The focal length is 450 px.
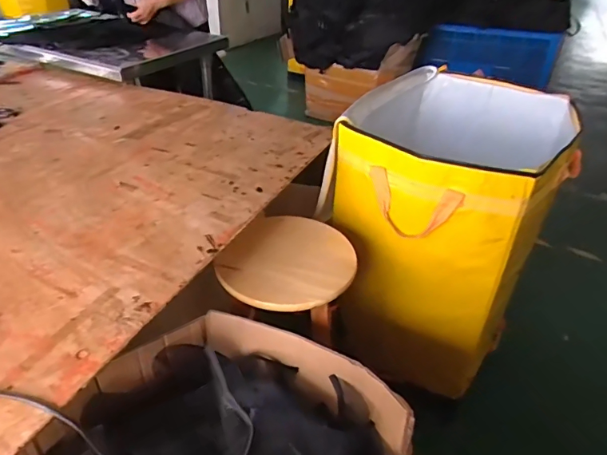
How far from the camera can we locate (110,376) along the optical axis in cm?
72.6

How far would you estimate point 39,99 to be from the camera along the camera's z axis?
120.2 cm

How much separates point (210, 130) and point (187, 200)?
317mm

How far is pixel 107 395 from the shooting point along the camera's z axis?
2.353 feet

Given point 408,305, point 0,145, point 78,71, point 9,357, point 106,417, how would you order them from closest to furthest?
1. point 9,357
2. point 106,417
3. point 0,145
4. point 408,305
5. point 78,71

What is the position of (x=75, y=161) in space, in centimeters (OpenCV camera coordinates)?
(-46.0, -13.3, 91.6)

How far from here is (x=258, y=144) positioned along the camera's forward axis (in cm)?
103.7

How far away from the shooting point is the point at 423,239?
1014 mm

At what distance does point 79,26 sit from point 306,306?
1367 mm

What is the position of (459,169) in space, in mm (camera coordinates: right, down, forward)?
(312, -116, 906)

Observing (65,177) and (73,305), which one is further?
(65,177)

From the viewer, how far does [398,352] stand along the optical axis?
49.03 inches

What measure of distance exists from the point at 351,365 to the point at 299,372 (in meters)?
0.109

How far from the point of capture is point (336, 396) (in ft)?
2.487

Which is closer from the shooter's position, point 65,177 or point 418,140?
point 65,177

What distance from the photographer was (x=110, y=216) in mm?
770

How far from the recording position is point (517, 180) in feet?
2.858

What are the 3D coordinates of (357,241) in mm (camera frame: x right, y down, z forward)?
(137, 36, 1156)

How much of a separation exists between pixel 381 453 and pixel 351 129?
673mm

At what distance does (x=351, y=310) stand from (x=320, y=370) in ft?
1.565

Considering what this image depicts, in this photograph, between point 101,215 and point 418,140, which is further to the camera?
point 418,140

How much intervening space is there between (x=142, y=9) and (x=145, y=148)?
0.968 metres

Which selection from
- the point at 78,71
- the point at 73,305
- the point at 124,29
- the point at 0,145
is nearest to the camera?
the point at 73,305
